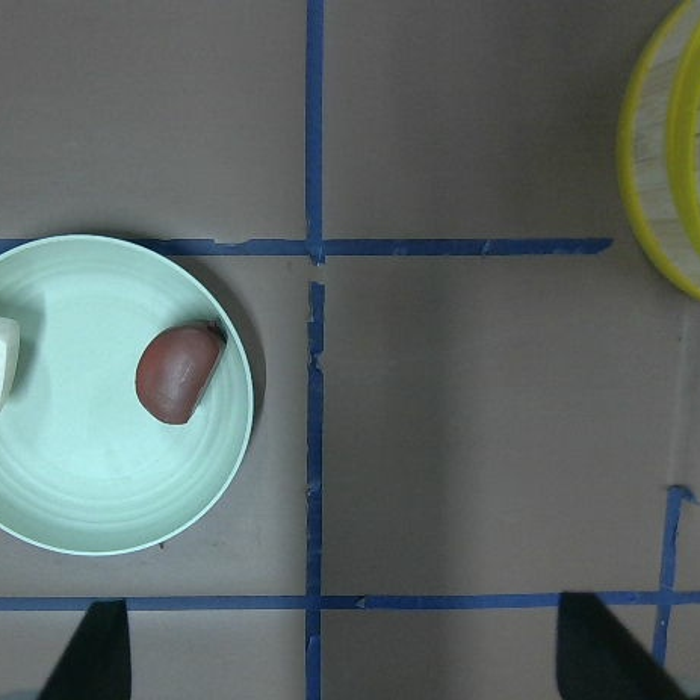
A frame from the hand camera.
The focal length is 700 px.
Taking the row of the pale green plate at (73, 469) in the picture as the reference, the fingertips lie below it.
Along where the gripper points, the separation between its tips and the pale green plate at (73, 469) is 0.289 metres.
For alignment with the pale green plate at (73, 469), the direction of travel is left.
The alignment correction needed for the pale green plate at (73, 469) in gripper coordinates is 0.151 metres left and 0.043 metres down.
